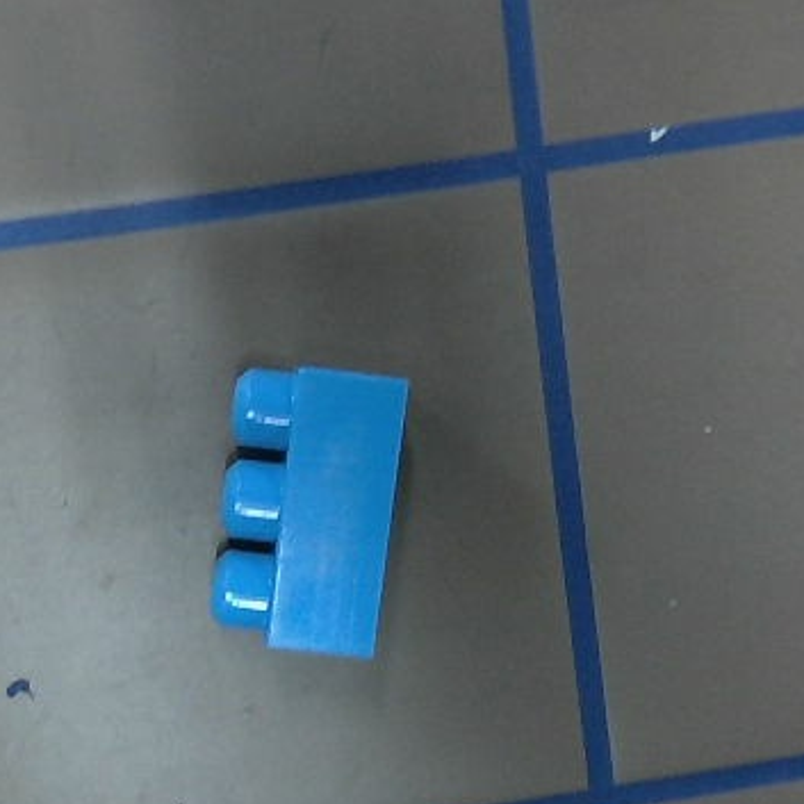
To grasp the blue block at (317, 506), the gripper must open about 2 in.
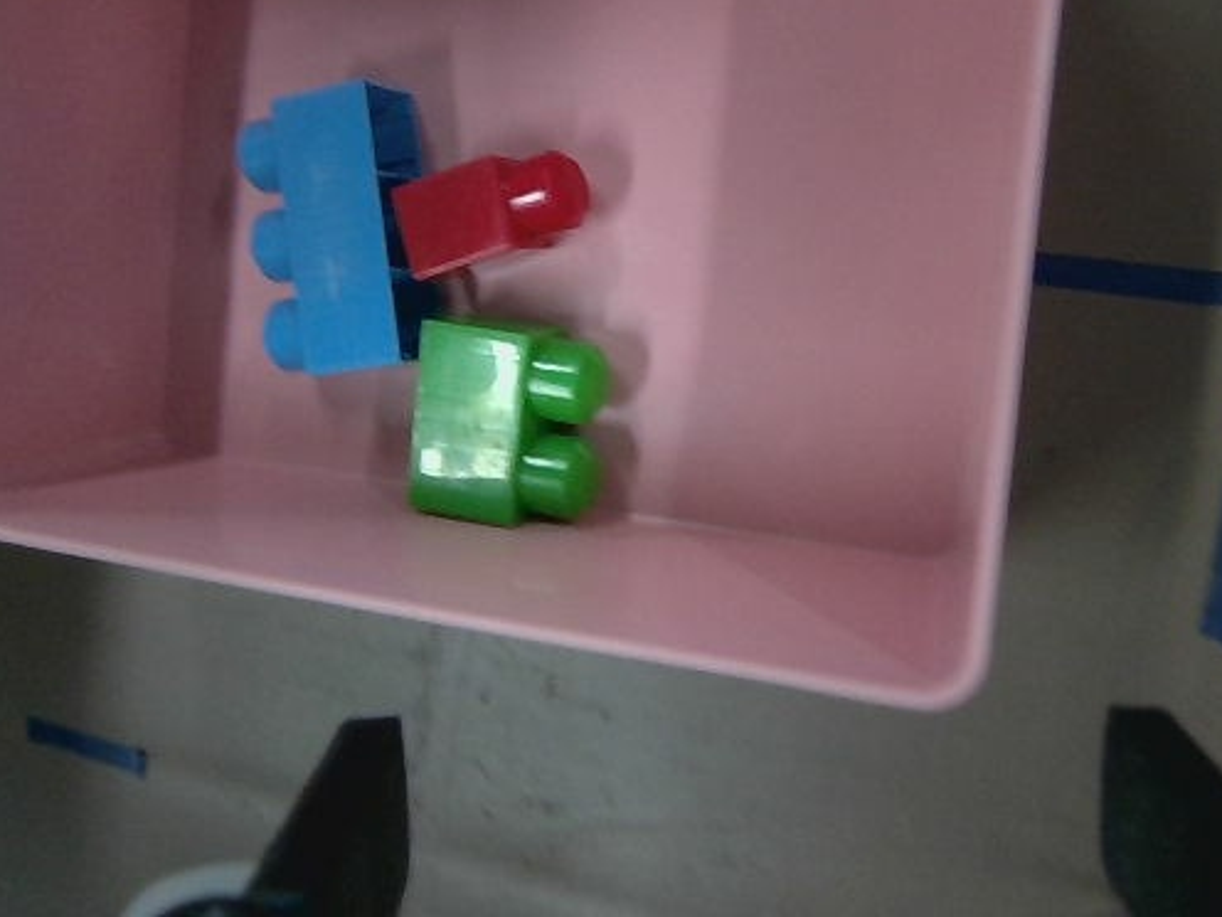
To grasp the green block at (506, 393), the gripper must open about 2 in.
